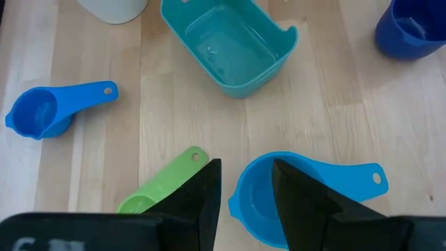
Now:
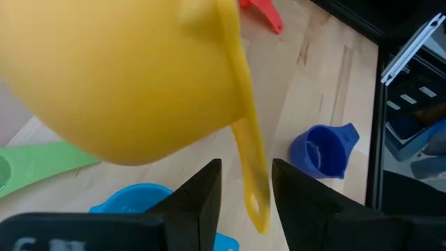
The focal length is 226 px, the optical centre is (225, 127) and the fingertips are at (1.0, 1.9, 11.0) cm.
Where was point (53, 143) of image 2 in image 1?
[167, 166]
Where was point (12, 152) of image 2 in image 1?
[145, 189]
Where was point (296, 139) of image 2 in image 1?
[378, 26]
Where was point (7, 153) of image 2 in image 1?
[143, 191]
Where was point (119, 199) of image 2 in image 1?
[246, 181]
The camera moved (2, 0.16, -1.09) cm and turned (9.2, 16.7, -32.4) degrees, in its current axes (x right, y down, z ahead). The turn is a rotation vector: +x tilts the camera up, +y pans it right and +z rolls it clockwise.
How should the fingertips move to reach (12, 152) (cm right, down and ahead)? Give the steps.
In image 1: (145, 189)
Lens distortion: small
With the camera's turn undone = (145, 189) rotated by (-9.2, -16.7, 32.4) degrees = (17, 156)
Shift in x = 17 - 12 = 5 px, too small to triangulate
Depth by eye: about 22.3 cm
Right of the camera: about -21.3 cm
Down from the camera: about 2.4 cm
From the fingertips = (right, down, depth) - fingertips = (-21.3, 2.4, 22.3) - (1.0, 1.9, 11.0) = (-22.3, 0.5, 11.3) cm
Would the fingertips close on that exact spot? no
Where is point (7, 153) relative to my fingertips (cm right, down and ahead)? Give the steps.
In image 1: (143, 191)
Lens distortion: small
With the camera's turn undone = (143, 191) rotated by (-9.2, -16.7, 32.4) degrees = (13, 157)
Shift in x = 13 - 7 = 6 px, too small to triangulate
Depth by eye: about 22.3 cm
Right of the camera: about -21.8 cm
Down from the camera: about 2.5 cm
From the fingertips = (right, down, depth) - fingertips = (-21.8, 2.5, 22.3) - (1.0, 1.9, 11.0) = (-22.8, 0.6, 11.3) cm
Would the fingertips close on that exact spot? no
